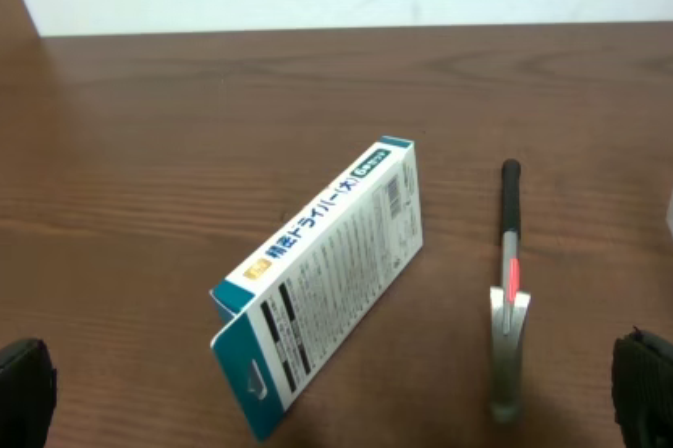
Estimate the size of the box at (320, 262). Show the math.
Physical size ≈ 14.5 cm
Edges: (227, 378), (413, 148)
Apparent size = √((413 − 227)² + (378 − 148)²) = 296 px
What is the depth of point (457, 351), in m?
0.270
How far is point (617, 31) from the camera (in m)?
0.547
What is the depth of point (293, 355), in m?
0.241
